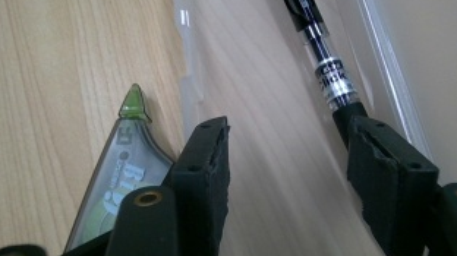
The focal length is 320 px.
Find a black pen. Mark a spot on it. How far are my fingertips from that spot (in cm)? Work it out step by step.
Where the fingertips would meet: at (286, 136), depth: about 11.2 cm
Black pen: at (340, 95), depth: about 9.9 cm
Ahead = object depth - fingertip depth = 9.9 - 11.2 = -1.3 cm
Right of the fingertips: about 1.6 cm
Down from the fingertips: about -1.4 cm
Total distance = sqrt(ahead^2 + right^2 + down^2) = sqrt((-1.3)^2 + 1.6^2 + (-1.4)^2) = 2.5 cm
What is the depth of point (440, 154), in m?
0.120
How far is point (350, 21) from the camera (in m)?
0.141
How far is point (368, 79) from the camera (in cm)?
13.1
